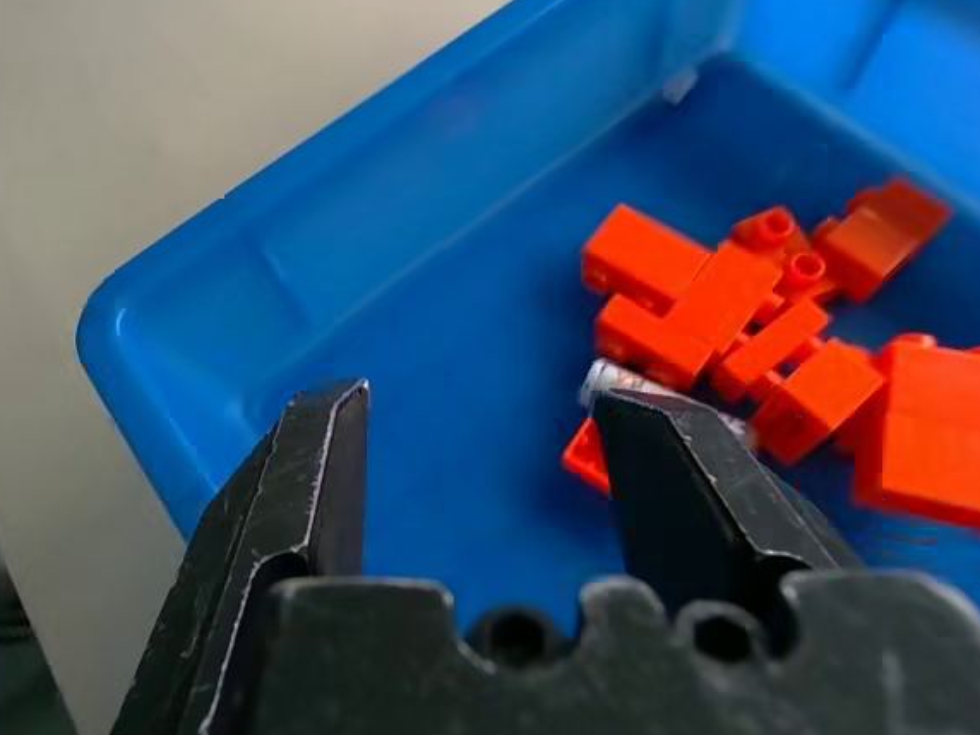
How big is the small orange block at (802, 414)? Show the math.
Physical size ~ 3.2 cm
Endpoints: (767, 450), (860, 357)
Size in the image = sqrt((860 - 767)**2 + (450 - 357)**2) = 132 px
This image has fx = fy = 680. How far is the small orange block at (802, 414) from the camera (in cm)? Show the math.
Distance = focal length * physical size / size in the image = 680 * 3.2 / 132 = 16.5 cm
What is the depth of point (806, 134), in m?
0.209
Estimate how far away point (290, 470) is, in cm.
7.4
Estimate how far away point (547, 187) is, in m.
0.218
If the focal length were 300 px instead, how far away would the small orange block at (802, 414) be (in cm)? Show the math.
Distance = focal length * physical size / size in the image = 300 * 3.2 / 132 = 7.3 cm
